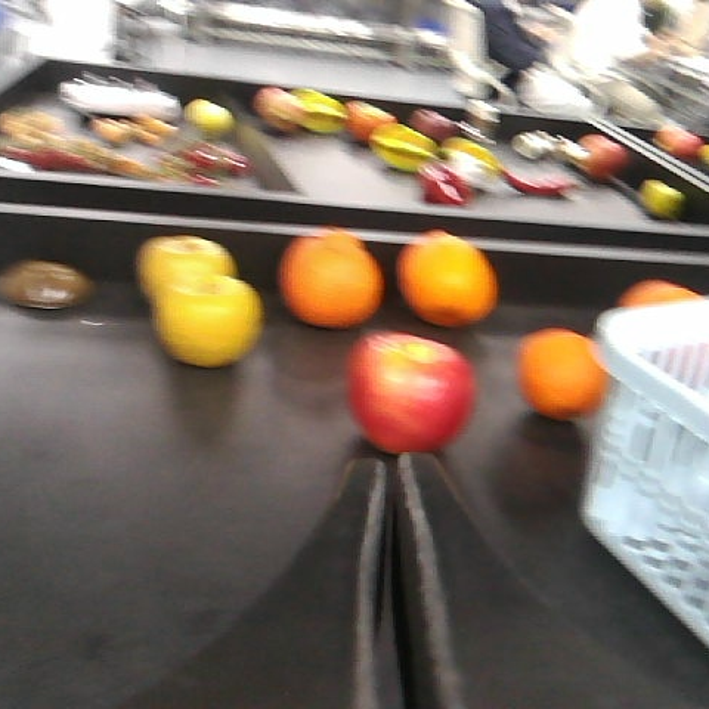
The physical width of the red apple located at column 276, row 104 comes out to 0.07 m.
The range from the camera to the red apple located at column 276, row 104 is 1.37 m.
